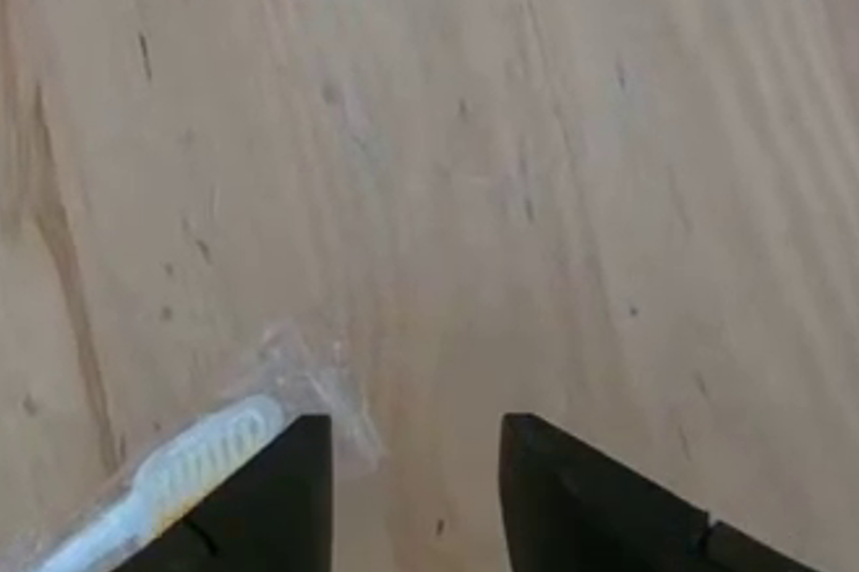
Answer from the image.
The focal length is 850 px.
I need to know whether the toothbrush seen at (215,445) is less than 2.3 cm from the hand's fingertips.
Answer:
no
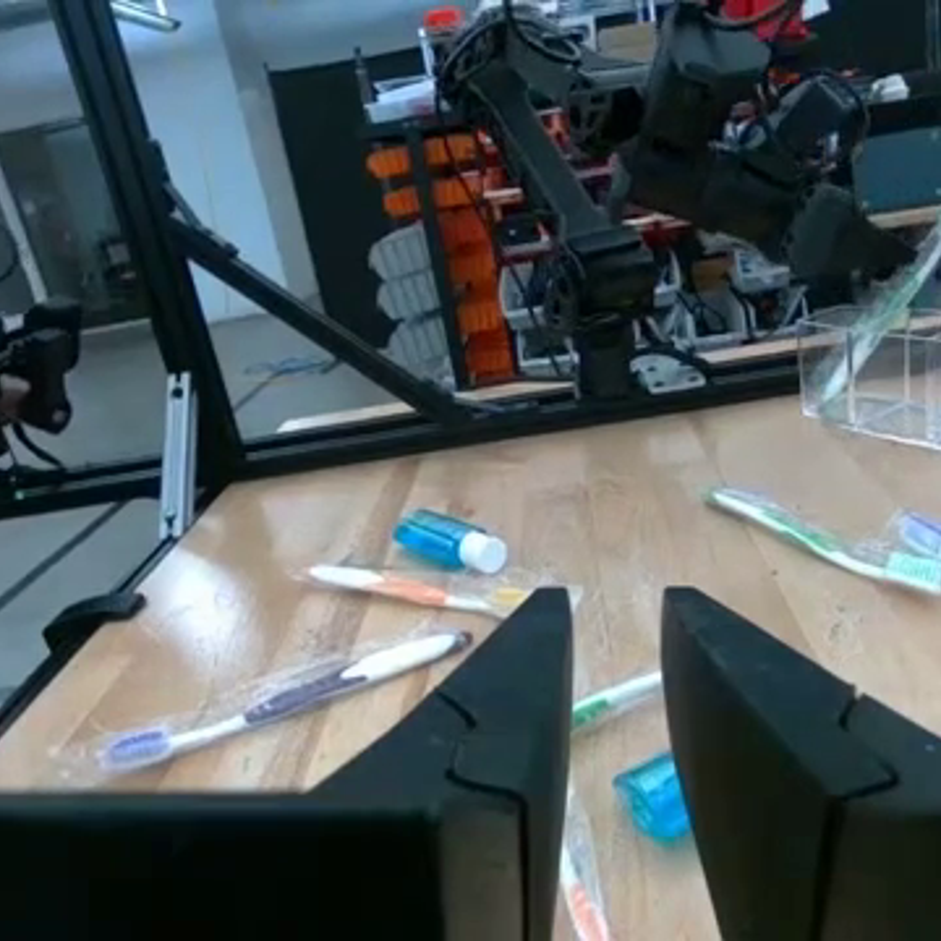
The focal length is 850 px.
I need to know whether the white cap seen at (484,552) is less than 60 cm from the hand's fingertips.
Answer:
yes
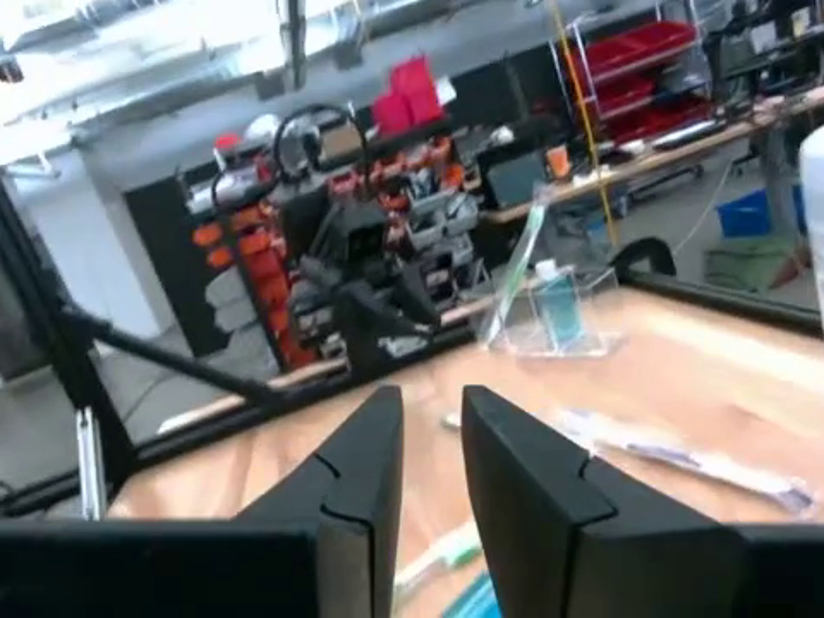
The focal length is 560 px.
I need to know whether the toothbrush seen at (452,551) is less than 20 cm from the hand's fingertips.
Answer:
no
